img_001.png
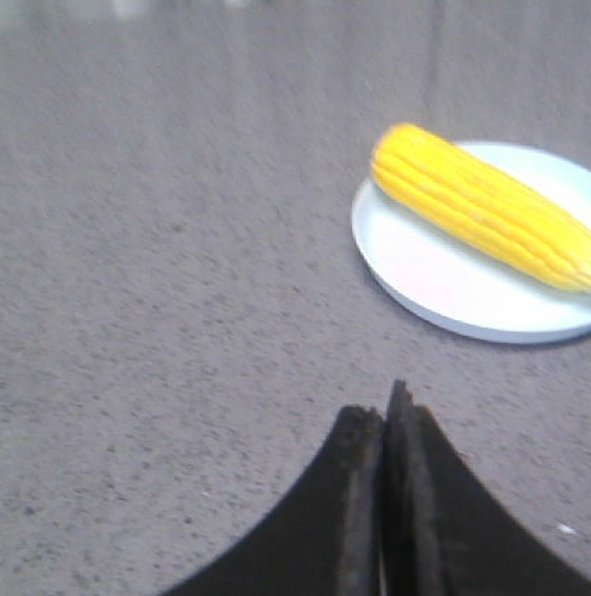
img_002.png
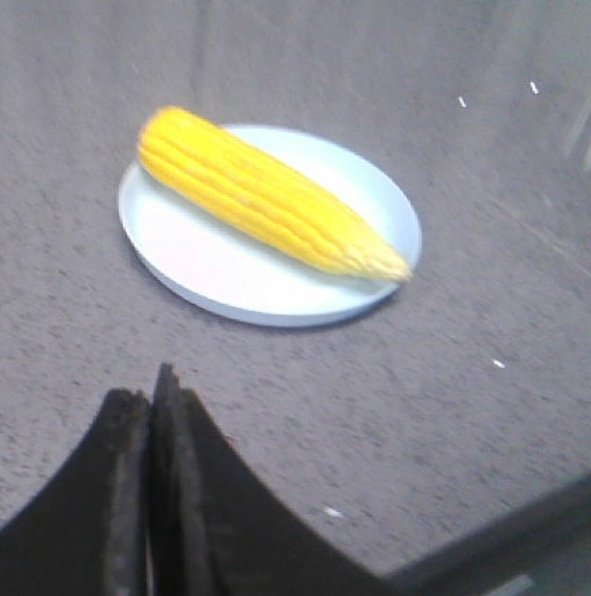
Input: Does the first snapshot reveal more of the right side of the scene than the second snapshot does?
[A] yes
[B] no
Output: B
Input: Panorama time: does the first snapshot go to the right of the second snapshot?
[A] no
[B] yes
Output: A
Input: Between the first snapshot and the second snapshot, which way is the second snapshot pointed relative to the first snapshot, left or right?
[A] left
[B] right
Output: B
